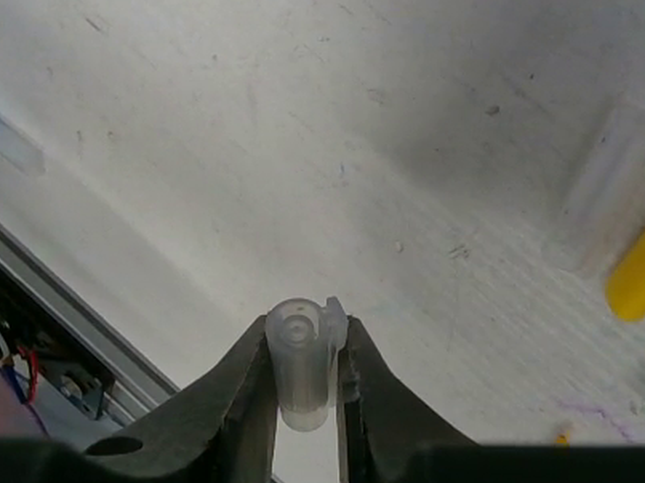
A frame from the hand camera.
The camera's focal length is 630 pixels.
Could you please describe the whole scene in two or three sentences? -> A dark two-fingered gripper holds a small translucent tube above a pale, scuffed work surface. At the right edge, a clear object and a yellow object are partly in view. At the lower left, beyond a metallic edge, there are some wires and other hardware.
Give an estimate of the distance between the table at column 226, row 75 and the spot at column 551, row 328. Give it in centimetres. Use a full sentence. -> Taking depth into account, the table at column 226, row 75 and the spot at column 551, row 328 are 12.2 cm apart.
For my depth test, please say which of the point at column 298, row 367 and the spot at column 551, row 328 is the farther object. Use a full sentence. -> Comparing the point at column 298, row 367 with the spot at column 551, row 328, the object at greater depth is the spot at column 551, row 328.
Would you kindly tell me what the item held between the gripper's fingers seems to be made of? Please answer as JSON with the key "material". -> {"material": "translucent plastic"}
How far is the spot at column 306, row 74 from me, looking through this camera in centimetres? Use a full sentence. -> The camera is separated from the spot at column 306, row 74 by 17.7 cm.
